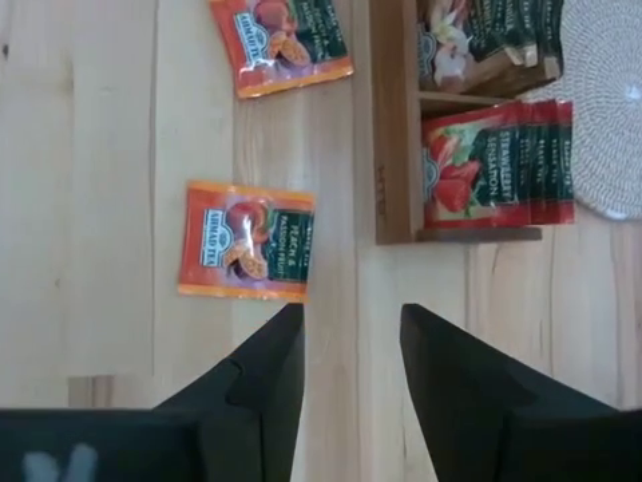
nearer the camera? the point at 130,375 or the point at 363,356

the point at 130,375

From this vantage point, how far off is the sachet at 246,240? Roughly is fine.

10 in

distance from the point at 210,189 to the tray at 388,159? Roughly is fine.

4 in

